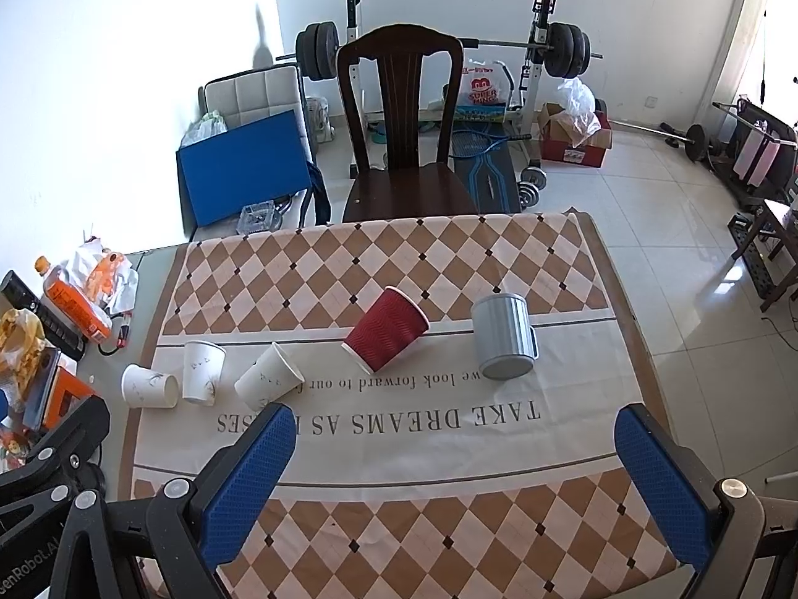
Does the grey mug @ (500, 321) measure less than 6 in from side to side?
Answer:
Yes.
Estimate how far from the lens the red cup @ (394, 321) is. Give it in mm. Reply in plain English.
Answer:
Relative to the camera, the red cup @ (394, 321) sits at a depth of 530 mm.
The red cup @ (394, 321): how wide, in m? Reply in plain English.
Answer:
The breadth of the red cup @ (394, 321) is about 0.076 m.
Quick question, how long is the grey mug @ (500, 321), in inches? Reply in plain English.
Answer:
The estimate for the length of the grey mug @ (500, 321) is 4.8 in.
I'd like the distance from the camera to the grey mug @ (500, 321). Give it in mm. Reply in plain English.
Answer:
In camera coordinates, the grey mug @ (500, 321) has a depth of 527 mm.
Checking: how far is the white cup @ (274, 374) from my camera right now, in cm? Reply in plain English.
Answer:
Relative to the camera, the white cup @ (274, 374) sits at a depth of 48.3 cm.
